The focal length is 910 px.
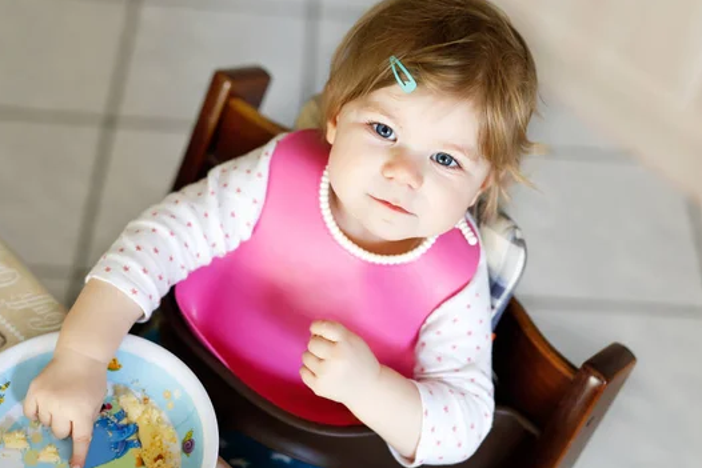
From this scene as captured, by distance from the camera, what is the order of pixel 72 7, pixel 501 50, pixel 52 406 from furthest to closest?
pixel 72 7, pixel 501 50, pixel 52 406

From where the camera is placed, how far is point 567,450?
824mm

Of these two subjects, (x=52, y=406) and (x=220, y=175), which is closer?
(x=52, y=406)

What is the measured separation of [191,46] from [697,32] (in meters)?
0.98

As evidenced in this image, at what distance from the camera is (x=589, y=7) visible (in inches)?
69.7

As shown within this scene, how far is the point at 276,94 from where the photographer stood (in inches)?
71.3

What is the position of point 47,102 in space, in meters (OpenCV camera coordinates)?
(-0.58, -0.25, 1.75)

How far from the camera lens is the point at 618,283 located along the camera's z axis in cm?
162

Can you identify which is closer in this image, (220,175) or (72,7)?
(220,175)

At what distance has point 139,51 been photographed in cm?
186

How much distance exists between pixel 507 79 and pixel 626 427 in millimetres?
865

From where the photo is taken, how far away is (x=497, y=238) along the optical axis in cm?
92

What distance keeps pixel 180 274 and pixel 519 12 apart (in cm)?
129

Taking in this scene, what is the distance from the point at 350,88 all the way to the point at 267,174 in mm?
144

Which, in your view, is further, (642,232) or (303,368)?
(642,232)

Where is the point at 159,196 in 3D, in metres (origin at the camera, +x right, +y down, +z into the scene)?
(-0.34, -0.07, 1.63)

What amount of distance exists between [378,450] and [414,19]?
391 mm

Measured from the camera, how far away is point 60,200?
160cm

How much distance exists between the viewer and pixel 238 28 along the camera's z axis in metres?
1.94

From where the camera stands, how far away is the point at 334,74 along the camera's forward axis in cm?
85

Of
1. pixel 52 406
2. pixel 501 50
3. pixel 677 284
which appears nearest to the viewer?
pixel 52 406

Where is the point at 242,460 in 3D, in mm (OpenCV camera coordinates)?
(-111, 231, 930)

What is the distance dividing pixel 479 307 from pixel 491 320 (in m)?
0.06
